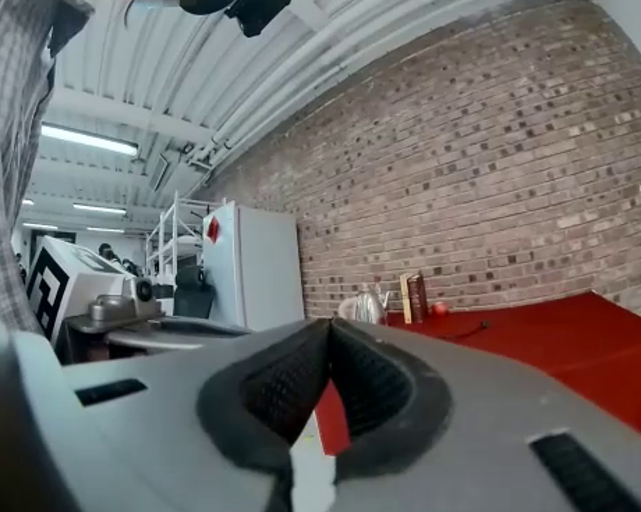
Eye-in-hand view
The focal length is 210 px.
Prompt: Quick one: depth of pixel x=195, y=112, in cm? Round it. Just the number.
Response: 186

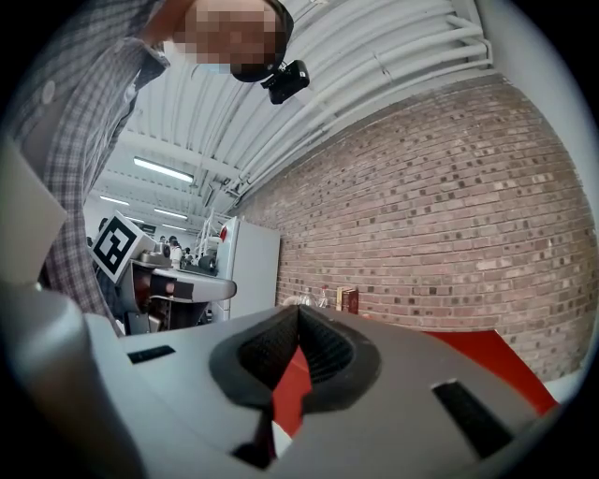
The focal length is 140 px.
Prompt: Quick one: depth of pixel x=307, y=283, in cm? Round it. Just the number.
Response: 124

